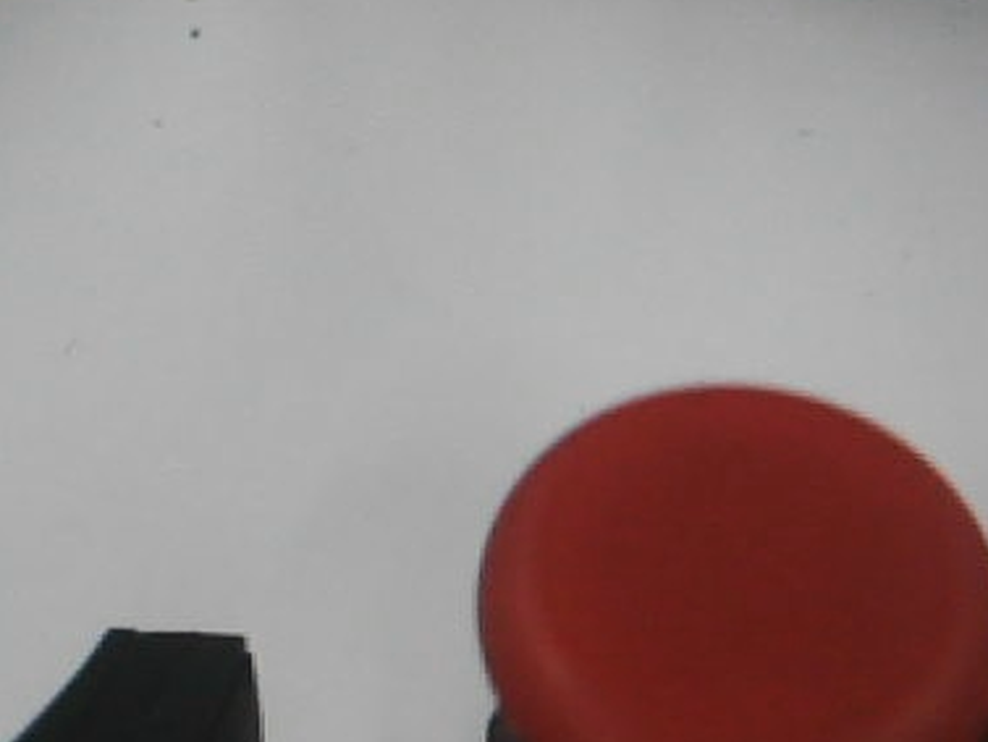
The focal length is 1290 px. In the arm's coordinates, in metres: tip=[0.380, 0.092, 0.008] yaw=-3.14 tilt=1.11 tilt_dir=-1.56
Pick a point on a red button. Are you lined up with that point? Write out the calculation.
Red button: pixel (745, 614)
Spot straight below the gripper: (597, 701)
Gap right in the image ≈ 0.009 m
Gap up in the image ≈ -0.015 m, ignoring height (the point only appears above the landing spot because of the viewpoint)
Image right, in the arm's axes = (cos(yaw), sin(yaw)) = (cos(-3.14), sin(-3.14)) = (-1.000, -0.002)
Image up, in the arm's axes = (-sin(yaw), cos(yaw)) = (0.002, -1.000)
Move = gap right * image right + gap up * image up = 0.009 * (-1.000, -0.002) + (-0.015) * (0.002, -1.000) = (-0.009, 0.015) m
Target = tip + move = (0.380, 0.092) + (-0.009, 0.015) = (0.371, 0.107) m
Length of the move = sqrt((-0.009)^2 + 0.015^2) = 0.017 m
Lined up (within 0.02 m)? 0.017 < 0.02, so yes
